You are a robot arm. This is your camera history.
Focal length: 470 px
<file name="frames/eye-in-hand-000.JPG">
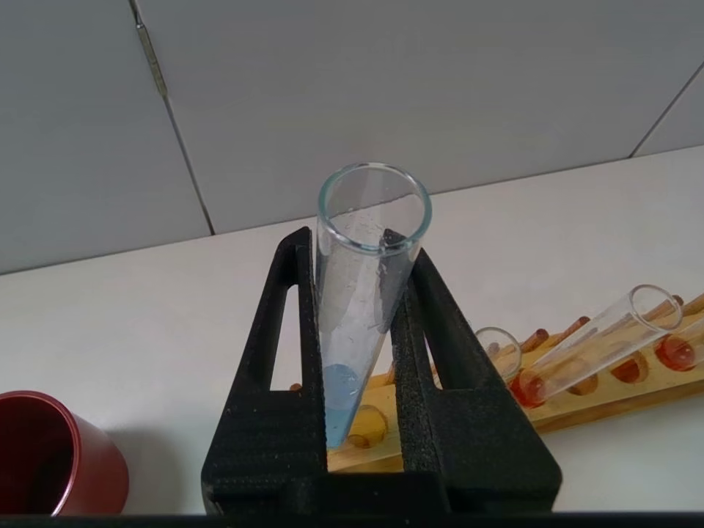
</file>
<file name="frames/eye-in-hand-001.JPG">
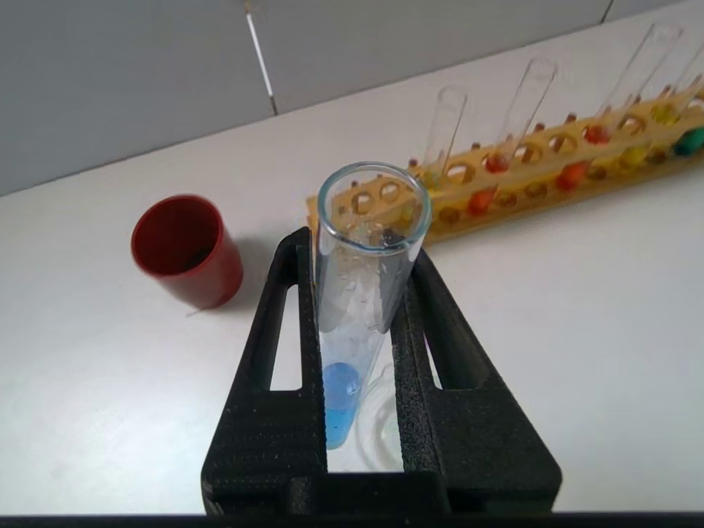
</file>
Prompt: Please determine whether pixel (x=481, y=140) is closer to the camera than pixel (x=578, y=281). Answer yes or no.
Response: No.

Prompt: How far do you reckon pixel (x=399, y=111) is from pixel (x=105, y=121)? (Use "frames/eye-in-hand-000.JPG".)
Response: 20.0 centimetres.

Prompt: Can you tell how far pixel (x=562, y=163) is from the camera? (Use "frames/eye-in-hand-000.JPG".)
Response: 45.8 centimetres.

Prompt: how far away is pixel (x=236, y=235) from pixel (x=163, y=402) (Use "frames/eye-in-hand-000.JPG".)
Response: 15.5 centimetres.

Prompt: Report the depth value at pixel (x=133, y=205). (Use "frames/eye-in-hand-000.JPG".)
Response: 35.4 centimetres.

